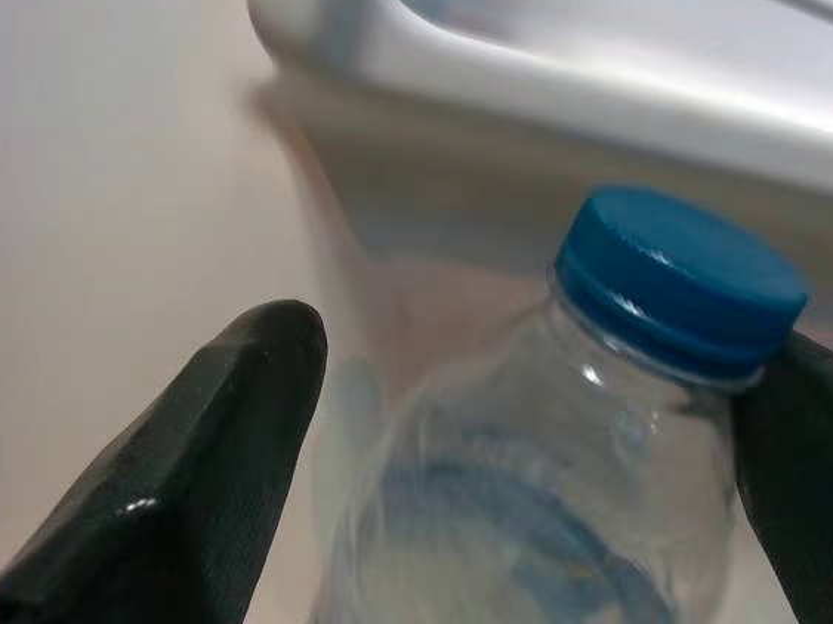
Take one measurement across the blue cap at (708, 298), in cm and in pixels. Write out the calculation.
Real span ≈ 2.6 cm
Edge pixels: (572, 225), (782, 339)
Apparent span = √((782 − 572)² + (339 − 225)²) = 239 px
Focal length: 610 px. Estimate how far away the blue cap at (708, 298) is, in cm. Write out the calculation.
Depth = focal length × real span / apparent span = 610 × 2.6 / 239 = 6.6 cm
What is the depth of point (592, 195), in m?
0.074
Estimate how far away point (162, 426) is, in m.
0.060
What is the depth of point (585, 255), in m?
0.069
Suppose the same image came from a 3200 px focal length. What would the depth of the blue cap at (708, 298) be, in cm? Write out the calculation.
Depth = focal length × real span / apparent span = 3200 × 2.6 / 239 = 34.8 cm
